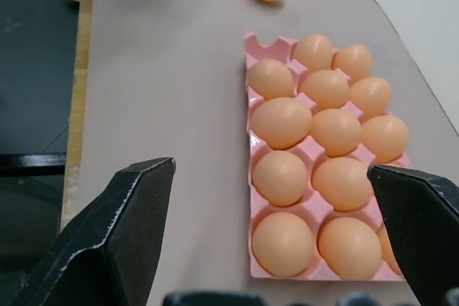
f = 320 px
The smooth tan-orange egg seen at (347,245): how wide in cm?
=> 3.9 centimetres
